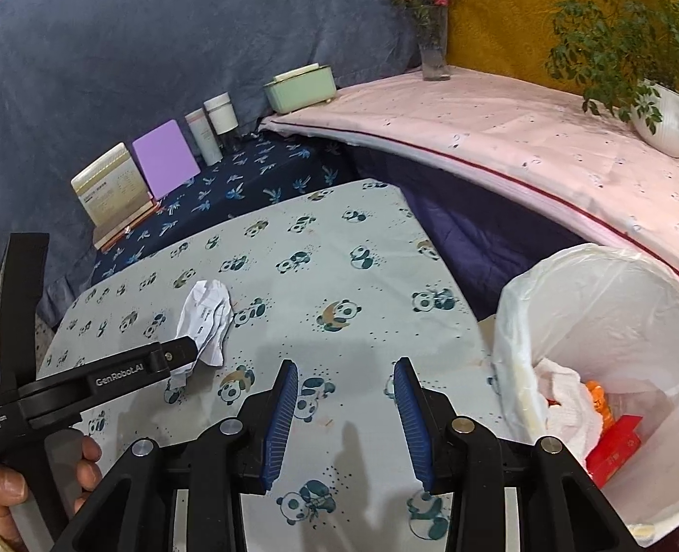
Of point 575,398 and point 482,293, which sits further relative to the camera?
point 482,293

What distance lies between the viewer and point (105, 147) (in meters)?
0.673

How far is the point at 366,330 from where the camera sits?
0.759ft

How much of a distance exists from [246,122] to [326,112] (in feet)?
1.264

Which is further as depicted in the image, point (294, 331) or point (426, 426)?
point (294, 331)

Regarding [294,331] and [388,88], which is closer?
[294,331]

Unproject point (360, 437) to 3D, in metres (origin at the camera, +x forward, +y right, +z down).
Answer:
(0.170, 0.013, 0.099)

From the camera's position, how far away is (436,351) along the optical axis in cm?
20.1

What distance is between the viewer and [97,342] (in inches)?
12.70

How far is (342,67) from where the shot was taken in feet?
2.932

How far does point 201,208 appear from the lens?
60.9cm

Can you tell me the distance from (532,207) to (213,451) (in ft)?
1.150

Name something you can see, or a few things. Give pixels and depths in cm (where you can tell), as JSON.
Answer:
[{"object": "paper", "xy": [208, 319], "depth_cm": 26.4}, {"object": "flower vase", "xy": [434, 37]}, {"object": "potted plant", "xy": [662, 115]}, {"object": "pink-covered ledge", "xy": [514, 144], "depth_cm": 31.5}, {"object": "white bag", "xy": [612, 268]}]

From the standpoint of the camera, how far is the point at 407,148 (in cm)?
41.3

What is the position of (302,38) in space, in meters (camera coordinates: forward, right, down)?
(0.770, -0.123, -0.780)

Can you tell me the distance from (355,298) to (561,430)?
0.230m

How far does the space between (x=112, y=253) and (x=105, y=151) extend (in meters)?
0.378

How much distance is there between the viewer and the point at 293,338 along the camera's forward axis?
24.4cm
